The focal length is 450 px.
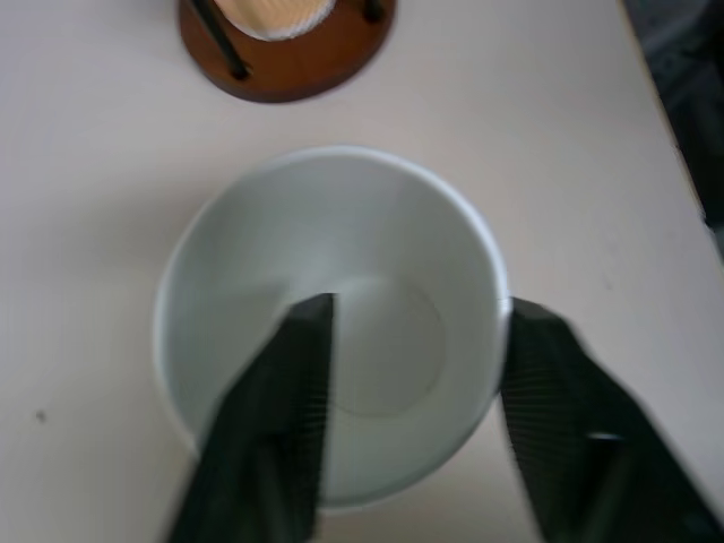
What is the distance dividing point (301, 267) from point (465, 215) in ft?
0.219

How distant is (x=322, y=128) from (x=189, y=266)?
0.122 metres

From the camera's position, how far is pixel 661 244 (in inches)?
6.74

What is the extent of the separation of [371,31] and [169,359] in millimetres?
171

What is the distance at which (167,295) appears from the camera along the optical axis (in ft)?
0.307

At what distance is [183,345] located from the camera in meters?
0.097

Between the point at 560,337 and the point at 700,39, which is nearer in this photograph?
the point at 560,337

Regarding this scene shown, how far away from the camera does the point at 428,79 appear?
199mm

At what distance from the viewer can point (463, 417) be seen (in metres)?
0.086

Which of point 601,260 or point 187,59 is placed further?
point 187,59

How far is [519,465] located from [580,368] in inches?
0.93

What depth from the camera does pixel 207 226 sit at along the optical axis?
0.100m

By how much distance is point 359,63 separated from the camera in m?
0.197

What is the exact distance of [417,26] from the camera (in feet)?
0.674

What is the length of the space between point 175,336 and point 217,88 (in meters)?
0.158

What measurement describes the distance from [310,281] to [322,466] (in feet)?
0.265

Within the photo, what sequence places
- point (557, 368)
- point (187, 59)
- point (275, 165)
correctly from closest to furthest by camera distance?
point (557, 368) → point (275, 165) → point (187, 59)

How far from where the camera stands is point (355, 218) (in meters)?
0.116

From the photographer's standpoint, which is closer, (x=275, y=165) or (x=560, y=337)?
(x=560, y=337)

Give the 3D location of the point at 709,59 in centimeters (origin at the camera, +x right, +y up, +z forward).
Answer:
(27.7, 17.3, 34.9)

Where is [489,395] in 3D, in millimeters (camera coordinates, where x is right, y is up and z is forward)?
(24, -23, 84)

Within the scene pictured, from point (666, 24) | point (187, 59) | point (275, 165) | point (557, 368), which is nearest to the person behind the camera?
point (557, 368)

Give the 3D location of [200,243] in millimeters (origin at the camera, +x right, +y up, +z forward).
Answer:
(-36, 7, 100)
